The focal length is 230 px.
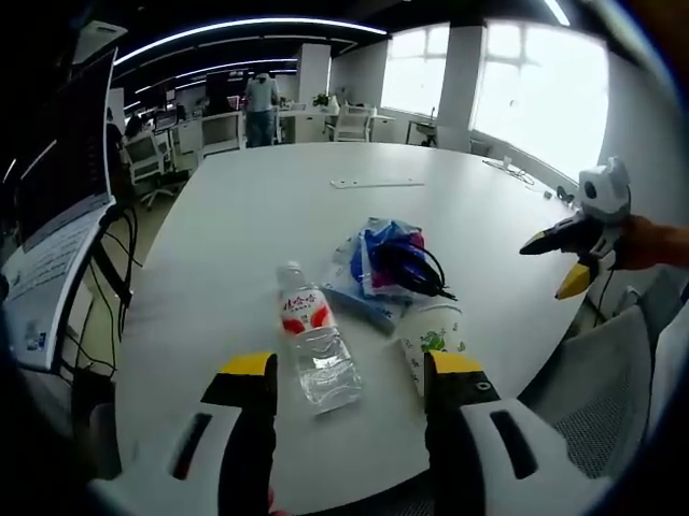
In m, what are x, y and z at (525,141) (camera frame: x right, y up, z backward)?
(2.018, 1.332, -1.793)

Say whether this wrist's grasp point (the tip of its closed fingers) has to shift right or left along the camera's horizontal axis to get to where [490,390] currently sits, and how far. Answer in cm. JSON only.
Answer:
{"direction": "right", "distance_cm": 5.3}

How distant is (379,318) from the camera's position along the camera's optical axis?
25.4 centimetres

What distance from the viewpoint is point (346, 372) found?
18.3cm

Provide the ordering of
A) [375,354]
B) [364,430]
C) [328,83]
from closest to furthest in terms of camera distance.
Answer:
[364,430] < [375,354] < [328,83]

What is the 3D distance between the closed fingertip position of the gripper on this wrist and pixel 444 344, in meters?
0.109

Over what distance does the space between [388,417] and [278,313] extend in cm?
17.3

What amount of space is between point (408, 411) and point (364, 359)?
0.244ft

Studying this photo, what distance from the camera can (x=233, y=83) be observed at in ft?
7.026

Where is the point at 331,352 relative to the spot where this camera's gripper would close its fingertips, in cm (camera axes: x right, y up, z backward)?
(-1.5, -3.2, -5.9)

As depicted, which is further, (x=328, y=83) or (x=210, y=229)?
(x=328, y=83)

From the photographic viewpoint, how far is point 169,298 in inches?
9.72

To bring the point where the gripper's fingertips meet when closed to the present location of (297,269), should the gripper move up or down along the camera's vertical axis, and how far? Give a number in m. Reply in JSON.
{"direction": "up", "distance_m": 0.035}

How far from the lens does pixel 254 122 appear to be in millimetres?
2200

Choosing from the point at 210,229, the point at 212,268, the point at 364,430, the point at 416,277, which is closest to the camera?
the point at 364,430

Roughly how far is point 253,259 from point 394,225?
8.91 inches

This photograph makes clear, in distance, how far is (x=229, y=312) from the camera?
0.823 feet

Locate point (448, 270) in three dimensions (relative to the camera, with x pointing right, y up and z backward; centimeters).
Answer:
(16.0, -2.3, -35.2)

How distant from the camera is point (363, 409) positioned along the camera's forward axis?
18.1 centimetres

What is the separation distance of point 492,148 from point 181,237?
120.73 inches

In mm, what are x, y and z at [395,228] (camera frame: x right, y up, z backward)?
(69, 44, -349)

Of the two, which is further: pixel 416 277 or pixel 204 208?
pixel 204 208

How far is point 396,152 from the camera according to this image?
101.3 centimetres

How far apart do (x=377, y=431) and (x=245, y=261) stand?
291 millimetres

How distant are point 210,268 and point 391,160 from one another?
780 millimetres

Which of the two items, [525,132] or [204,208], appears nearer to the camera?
[204,208]

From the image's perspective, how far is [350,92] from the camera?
15.501 feet
